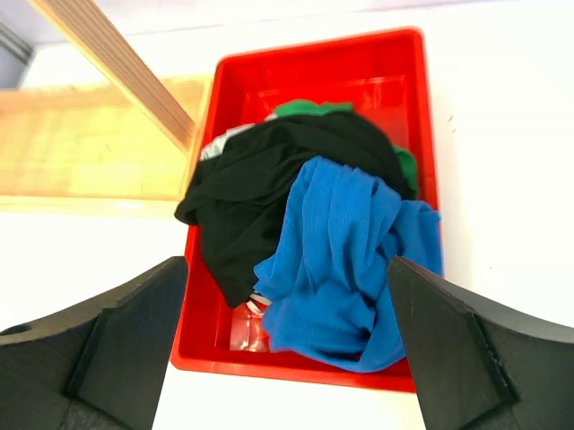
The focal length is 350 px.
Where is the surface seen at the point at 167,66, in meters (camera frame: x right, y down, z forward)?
(-0.232, -0.286, 0.656)

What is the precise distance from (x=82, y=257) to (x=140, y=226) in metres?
0.110

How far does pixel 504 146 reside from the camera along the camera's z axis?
0.447 m

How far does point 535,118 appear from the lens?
0.449 m

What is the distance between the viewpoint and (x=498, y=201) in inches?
16.84

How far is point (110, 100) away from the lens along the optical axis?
2.092 ft

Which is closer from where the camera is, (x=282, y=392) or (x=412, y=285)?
(x=412, y=285)

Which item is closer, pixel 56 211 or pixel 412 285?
pixel 412 285

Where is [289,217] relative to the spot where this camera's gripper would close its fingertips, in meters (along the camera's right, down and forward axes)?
(0.000, -0.021, 0.206)

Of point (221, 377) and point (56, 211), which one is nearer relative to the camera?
point (221, 377)

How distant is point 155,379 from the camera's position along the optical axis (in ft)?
0.378

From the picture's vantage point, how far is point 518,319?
0.263 ft

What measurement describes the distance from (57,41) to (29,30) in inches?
2.06

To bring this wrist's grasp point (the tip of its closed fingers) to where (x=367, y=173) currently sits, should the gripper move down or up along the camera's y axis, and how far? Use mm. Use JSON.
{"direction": "up", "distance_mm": 66}

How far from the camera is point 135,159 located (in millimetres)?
596

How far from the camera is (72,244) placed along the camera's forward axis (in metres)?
0.575

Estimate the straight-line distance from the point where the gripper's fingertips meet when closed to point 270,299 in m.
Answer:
0.263

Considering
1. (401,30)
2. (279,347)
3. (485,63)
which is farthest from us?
(485,63)

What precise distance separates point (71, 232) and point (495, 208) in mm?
639

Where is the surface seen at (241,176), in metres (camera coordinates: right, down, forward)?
(-0.053, -0.045, 0.378)

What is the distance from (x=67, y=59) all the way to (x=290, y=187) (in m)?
0.684

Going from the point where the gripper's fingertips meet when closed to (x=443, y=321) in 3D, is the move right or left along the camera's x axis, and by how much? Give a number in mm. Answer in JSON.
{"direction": "right", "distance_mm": 44}

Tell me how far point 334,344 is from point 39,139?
2.250 feet

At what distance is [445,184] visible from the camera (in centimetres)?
45.1

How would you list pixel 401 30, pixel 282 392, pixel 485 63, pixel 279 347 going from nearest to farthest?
pixel 279 347 → pixel 282 392 → pixel 401 30 → pixel 485 63

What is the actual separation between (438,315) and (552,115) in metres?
0.481

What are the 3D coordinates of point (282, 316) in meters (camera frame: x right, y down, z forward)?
(-0.008, 0.100, 0.358)
